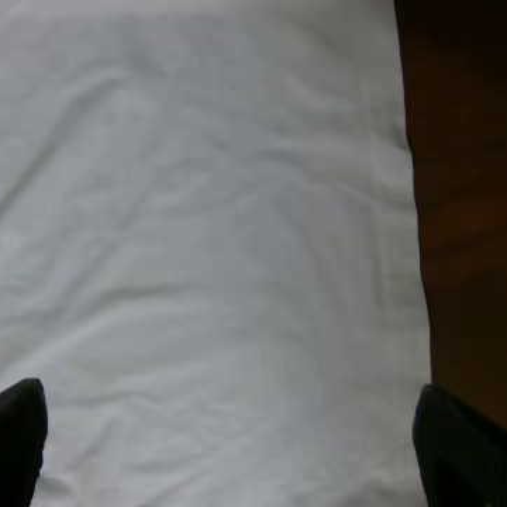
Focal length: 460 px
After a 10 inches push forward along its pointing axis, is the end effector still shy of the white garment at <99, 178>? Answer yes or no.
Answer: No
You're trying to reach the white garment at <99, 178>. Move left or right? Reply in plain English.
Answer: Left, as far as I can tell.
